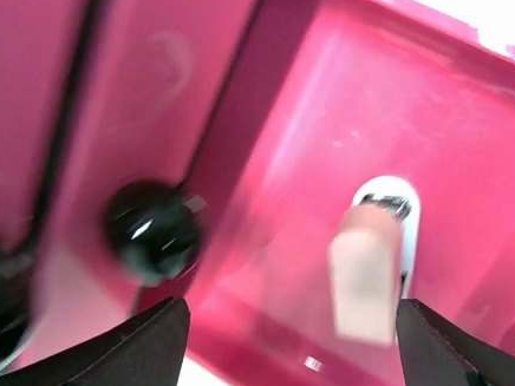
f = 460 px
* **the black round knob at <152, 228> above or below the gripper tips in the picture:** above
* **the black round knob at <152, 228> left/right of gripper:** left
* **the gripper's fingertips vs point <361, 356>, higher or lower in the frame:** higher
